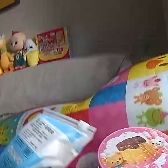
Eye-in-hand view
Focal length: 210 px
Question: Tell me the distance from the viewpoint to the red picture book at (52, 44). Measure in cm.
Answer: 148.2 cm

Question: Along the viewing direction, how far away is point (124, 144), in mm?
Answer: 119 mm

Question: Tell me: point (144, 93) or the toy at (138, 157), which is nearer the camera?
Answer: the toy at (138, 157)

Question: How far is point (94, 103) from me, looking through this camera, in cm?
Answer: 57.6 cm

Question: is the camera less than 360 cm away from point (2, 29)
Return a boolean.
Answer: true

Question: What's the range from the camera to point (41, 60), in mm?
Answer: 1538 mm

